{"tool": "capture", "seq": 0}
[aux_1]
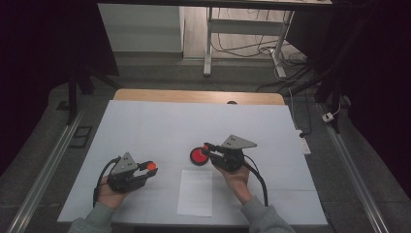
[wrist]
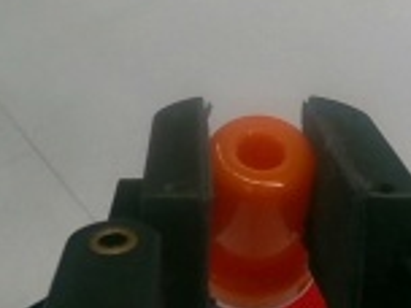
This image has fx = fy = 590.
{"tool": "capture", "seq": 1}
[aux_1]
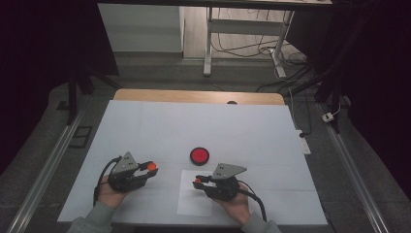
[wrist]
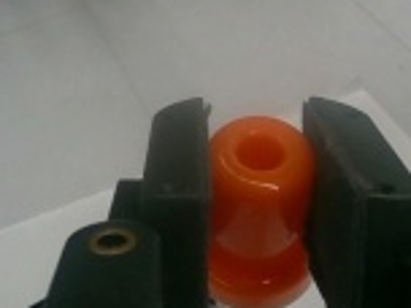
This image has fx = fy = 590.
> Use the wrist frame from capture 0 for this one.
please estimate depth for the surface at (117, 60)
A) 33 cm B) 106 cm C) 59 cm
A
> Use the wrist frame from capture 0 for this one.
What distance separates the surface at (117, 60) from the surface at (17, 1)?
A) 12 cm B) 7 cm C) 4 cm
A
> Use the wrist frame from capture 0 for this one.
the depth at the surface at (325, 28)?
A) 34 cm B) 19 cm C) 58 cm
A
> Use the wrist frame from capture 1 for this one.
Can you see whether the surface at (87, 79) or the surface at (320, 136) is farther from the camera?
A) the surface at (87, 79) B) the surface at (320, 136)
A
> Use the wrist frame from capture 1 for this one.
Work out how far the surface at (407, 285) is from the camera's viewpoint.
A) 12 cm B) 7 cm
B
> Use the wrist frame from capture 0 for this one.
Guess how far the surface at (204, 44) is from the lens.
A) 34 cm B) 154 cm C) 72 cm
A
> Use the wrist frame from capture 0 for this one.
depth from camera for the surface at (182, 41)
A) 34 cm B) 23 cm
A
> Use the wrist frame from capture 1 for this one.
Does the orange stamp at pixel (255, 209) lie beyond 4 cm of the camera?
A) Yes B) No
A
